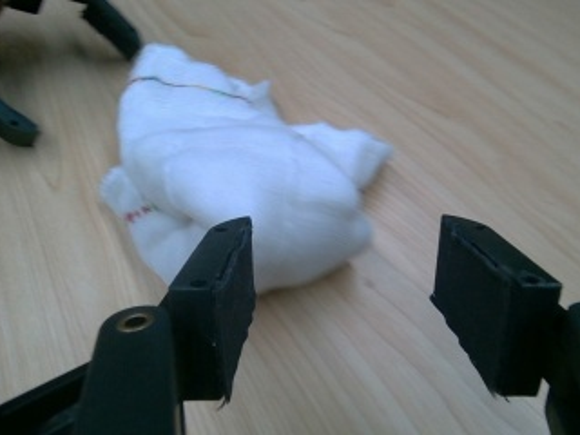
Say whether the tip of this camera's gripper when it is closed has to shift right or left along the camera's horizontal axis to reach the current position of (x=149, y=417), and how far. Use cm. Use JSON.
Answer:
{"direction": "left", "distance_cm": 3.2}

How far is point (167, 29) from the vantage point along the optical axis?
31.0 centimetres

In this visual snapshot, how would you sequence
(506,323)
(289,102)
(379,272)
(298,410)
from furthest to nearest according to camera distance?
(289,102)
(379,272)
(298,410)
(506,323)

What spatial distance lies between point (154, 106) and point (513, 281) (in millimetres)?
166

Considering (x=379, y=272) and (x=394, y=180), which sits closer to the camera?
(x=379, y=272)

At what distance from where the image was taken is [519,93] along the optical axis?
0.271 m

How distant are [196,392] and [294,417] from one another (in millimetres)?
101

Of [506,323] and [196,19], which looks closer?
[506,323]

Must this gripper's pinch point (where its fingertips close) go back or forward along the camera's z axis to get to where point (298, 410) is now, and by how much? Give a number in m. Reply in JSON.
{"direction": "forward", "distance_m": 0.043}

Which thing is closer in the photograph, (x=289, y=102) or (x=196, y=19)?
(x=289, y=102)

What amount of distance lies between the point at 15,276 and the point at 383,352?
0.560 ft

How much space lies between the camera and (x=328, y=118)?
0.829ft

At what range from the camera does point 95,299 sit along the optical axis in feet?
0.595

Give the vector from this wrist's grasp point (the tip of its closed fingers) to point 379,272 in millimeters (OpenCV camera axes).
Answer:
(28, 20, 77)

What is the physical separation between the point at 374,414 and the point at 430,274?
7.0cm

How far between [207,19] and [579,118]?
0.940 ft

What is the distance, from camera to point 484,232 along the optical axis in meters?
0.085

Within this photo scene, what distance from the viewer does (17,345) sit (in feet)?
0.558

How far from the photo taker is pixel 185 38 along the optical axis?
30.3 centimetres

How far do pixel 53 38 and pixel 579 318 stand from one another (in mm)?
359

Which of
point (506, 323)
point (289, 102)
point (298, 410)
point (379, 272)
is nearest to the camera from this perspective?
point (506, 323)

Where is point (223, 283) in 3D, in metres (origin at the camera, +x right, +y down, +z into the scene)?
(-0.011, 0.012, 0.069)

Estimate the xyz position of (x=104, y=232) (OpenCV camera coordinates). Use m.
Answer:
(-0.092, 0.008, 0.202)

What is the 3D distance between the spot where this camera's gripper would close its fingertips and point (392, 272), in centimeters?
8.7

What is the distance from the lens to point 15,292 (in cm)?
18.3

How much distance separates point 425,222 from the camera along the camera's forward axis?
20.7 cm

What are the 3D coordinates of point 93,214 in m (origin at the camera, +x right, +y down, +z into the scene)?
(-0.101, -0.001, 0.208)
